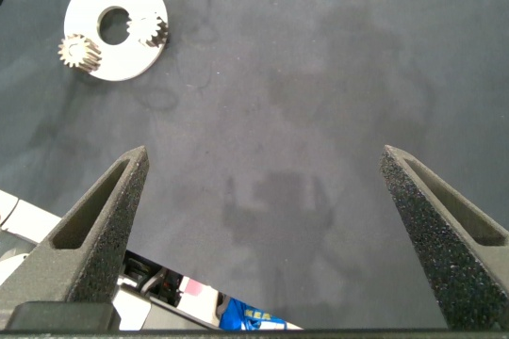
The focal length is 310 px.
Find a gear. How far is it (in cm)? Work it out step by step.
Location: (79, 51)
Edge pixels: (75, 67), (84, 36)
Size in the image = sqrt((84 - 75)^2 + (67 - 36)^2) = 32 px
Physical size ≈ 4.1 cm
Distance = focal length * physical size / size in the image = 310 * 4.1 / 32 = 39.7 cm
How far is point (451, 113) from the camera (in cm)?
34.7
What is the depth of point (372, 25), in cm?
35.6
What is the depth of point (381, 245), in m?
0.361
